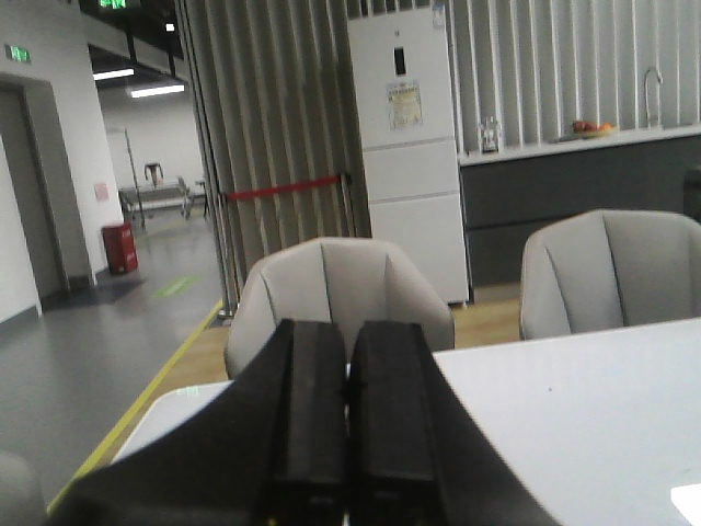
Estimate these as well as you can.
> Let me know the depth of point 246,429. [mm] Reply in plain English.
Point 246,429 sits 78 mm from the camera.
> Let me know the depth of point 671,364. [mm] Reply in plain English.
Point 671,364 sits 790 mm from the camera.
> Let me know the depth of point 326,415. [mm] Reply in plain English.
Point 326,415 sits 87 mm from the camera.
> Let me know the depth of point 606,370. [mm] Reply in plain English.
Point 606,370 sits 799 mm from the camera.
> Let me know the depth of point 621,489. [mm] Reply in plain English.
Point 621,489 sits 547 mm from the camera.
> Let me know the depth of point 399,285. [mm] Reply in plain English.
Point 399,285 sits 1191 mm from the camera.
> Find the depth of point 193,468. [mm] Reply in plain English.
Point 193,468 sits 69 mm from the camera.
